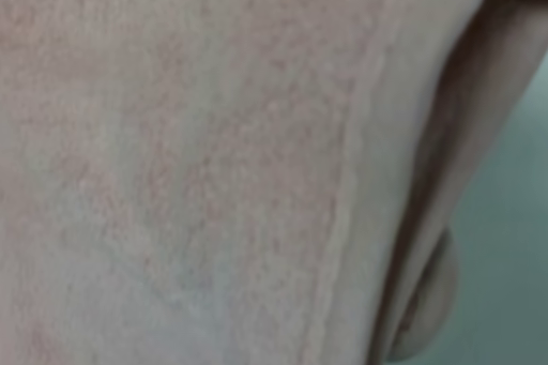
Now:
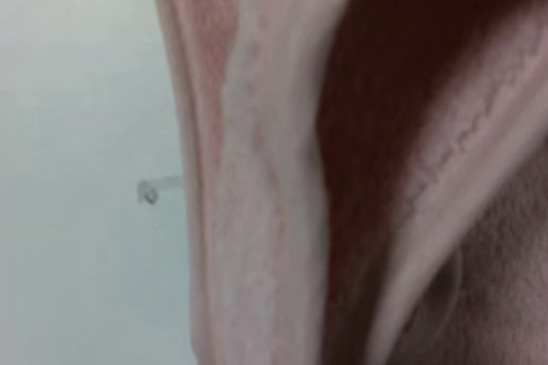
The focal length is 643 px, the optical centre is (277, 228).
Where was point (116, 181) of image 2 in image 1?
out of view
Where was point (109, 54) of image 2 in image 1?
out of view
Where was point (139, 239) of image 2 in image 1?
out of view
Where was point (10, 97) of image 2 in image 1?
out of view
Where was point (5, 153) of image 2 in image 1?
out of view
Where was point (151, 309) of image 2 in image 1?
out of view
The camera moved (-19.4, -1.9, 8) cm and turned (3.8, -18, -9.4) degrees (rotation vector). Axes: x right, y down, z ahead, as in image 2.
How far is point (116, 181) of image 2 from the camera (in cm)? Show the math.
Same point in image 1: out of view, so can't triangulate
Estimated depth ≈ 20.2 cm
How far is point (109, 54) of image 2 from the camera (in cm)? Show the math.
Same point in image 1: out of view, so can't triangulate
Estimated depth ≈ 19.3 cm
